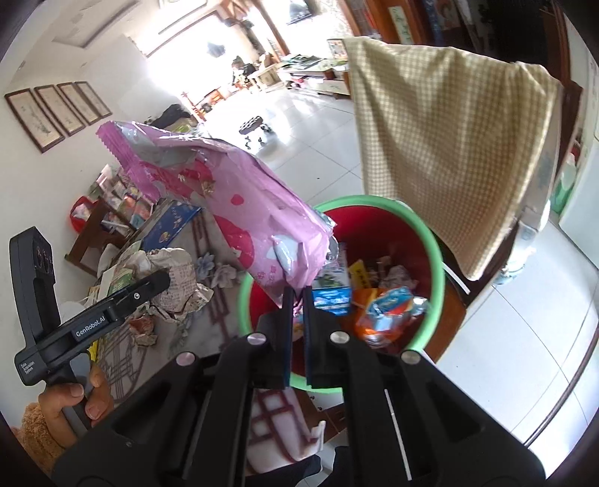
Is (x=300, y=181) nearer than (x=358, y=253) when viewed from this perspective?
No

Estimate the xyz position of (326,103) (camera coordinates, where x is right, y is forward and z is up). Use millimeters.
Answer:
(337, 2368, 1527)

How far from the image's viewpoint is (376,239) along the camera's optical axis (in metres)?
0.33

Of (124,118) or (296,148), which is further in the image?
(124,118)

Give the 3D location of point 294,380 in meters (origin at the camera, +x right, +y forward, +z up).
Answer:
(-0.003, 0.192, -0.140)

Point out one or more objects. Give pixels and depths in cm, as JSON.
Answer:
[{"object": "red bin", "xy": [430, 239], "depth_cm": 21.8}]

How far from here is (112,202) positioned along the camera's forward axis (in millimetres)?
1240

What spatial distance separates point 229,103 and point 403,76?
529.3 centimetres

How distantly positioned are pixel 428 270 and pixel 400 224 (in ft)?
0.23

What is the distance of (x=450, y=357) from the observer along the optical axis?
2.279 ft

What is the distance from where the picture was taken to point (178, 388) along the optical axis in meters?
0.05

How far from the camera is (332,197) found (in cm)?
146.6

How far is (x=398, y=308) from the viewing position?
182 millimetres

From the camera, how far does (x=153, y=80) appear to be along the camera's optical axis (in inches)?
95.99

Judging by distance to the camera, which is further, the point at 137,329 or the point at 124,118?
the point at 124,118

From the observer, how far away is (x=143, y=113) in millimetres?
2642

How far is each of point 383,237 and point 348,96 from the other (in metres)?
2.48

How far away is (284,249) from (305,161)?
1.82m
